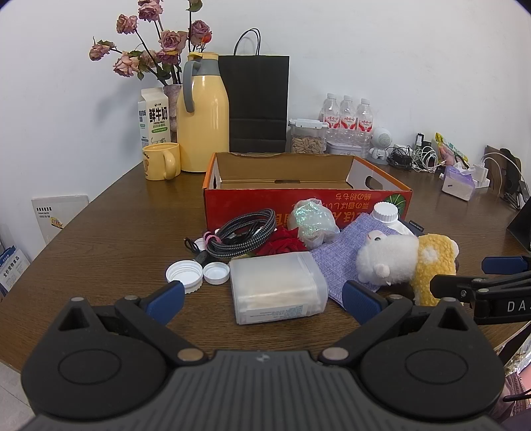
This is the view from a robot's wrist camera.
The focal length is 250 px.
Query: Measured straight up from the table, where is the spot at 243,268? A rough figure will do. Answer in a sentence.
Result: It's 41 mm up.
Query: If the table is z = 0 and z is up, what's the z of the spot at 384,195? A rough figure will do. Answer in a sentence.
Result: It's 61 mm up.
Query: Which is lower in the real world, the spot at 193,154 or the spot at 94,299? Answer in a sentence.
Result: The spot at 94,299 is lower.
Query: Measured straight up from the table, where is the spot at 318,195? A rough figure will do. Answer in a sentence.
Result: It's 61 mm up.
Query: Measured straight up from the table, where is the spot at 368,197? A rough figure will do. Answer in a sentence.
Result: It's 58 mm up.
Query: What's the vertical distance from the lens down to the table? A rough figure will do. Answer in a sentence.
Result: The camera is at 188 mm.
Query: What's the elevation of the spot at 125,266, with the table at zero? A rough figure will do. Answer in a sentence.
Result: It's 0 mm up.
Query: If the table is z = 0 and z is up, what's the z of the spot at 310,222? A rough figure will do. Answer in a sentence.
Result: It's 47 mm up.
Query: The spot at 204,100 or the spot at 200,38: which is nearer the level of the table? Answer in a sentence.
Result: It's the spot at 204,100.
